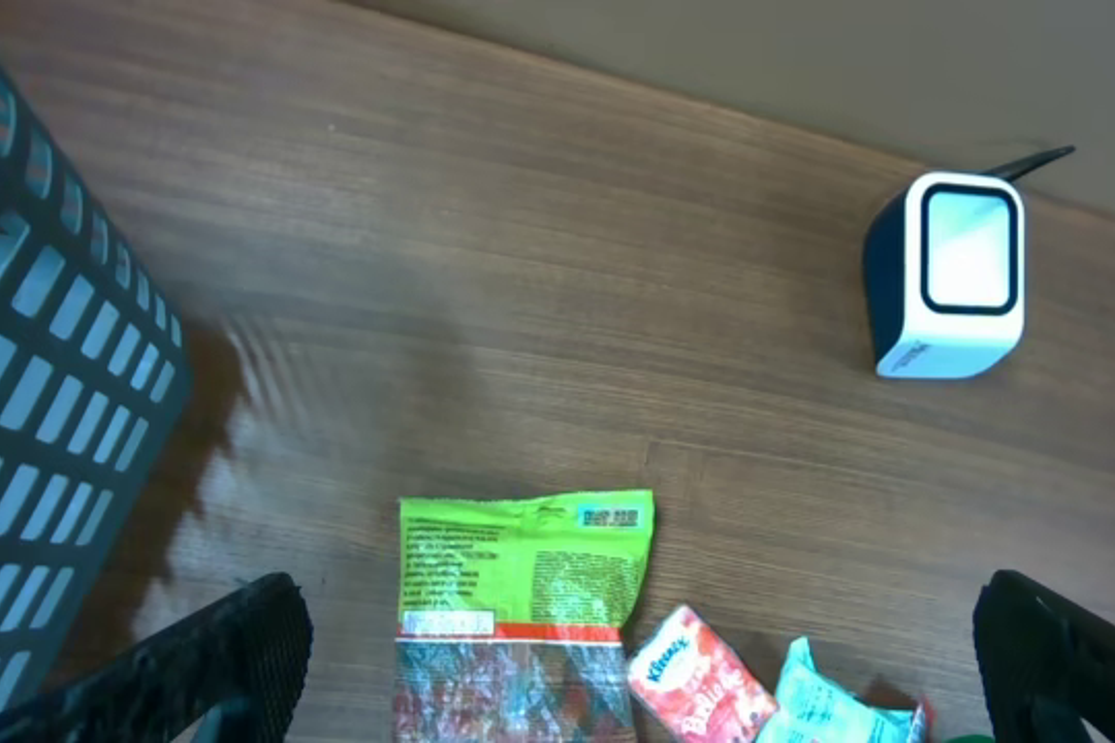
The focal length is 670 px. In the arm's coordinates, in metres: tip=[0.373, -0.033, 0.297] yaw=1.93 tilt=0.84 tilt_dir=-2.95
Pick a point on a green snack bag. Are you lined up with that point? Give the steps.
Green snack bag: at (523, 568)
Spot straight below the gripper: (543, 625)
Error right in the image ~ -0.013 m
Error up in the image ~ 0.029 m
Image right, in the arm's axes = (cos(yaw), sin(yaw)) = (cos(1.93), sin(1.93)) = (-0.352, 0.936)
Image up, in the arm's axes = (-sin(yaw), cos(yaw)) = (-0.936, -0.352)
Move = error right * image right + error up * image up = -0.013 * (-0.352, 0.936) + 0.029 * (-0.936, -0.352) = (-0.023, -0.022) m
Goal = tip + move = (0.373, -0.033) + (-0.023, -0.022) = (0.350, -0.055) m
Distance to move = sqrt((-0.023)**2 + (-0.022)**2) = 0.032 m
Lined up (within 0.02 m)? 0.032 >= 0.02, so no
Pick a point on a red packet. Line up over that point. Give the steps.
Red packet: at (696, 688)
Spot straight below the gripper: (543, 625)
Error right in the image ~ 0.083 m
Error up in the image ~ -0.030 m
Image right, in the arm's axes = (cos(yaw), sin(yaw)) = (cos(1.93), sin(1.93)) = (-0.352, 0.936)
Image up, in the arm's axes = (-sin(yaw), cos(yaw)) = (-0.936, -0.352)
Move = error right * image right + error up * image up = 0.083 * (-0.352, 0.936) + (-0.030) * (-0.936, -0.352) = (-0.001, 0.088) m
Goal = tip + move = (0.373, -0.033) + (-0.001, 0.088) = (0.372, 0.055) m
Distance to move = sqrt((-0.001)**2 + 0.088**2) = 0.088 m
Already lined up (within 0.02 m)? 0.088 >= 0.02, so no
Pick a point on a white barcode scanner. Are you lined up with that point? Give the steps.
White barcode scanner: at (944, 240)
Spot straight below the gripper: (543, 625)
Error right in the image ~ 0.239 m
Error up in the image ~ 0.234 m
Image right, in the arm's axes = (cos(yaw), sin(yaw)) = (cos(1.93), sin(1.93)) = (-0.352, 0.936)
Image up, in the arm's axes = (-sin(yaw), cos(yaw)) = (-0.936, -0.352)
Move = error right * image right + error up * image up = 0.239 * (-0.352, 0.936) + 0.234 * (-0.936, -0.352) = (-0.303, 0.141) m
Goal = tip + move = (0.373, -0.033) + (-0.303, 0.141) = (0.070, 0.108) m
Distance to move = sqrt((-0.303)**2 + 0.141**2) = 0.334 m
Lined up (within 0.02 m)? 0.334 >= 0.02, so no
